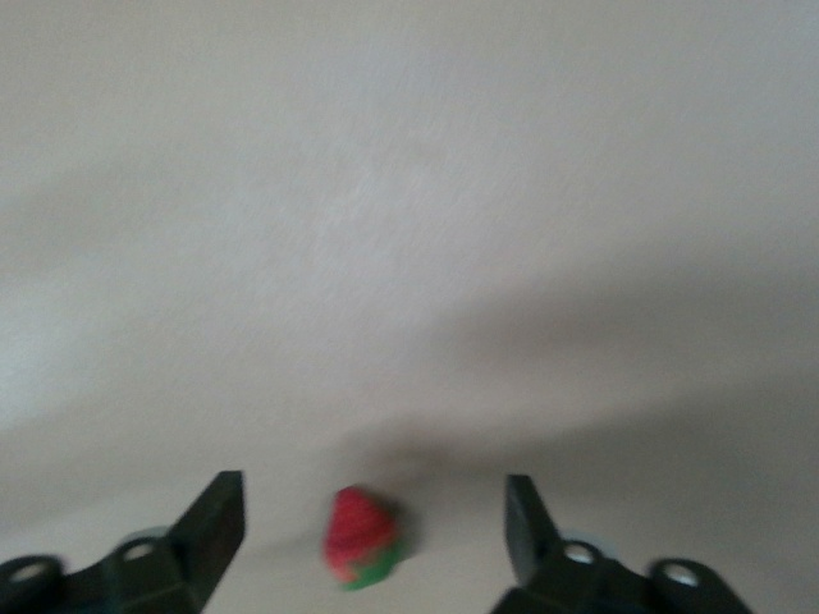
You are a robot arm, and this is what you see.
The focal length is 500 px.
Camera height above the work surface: 21 cm
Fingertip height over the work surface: 5 cm
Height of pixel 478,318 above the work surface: 0 cm
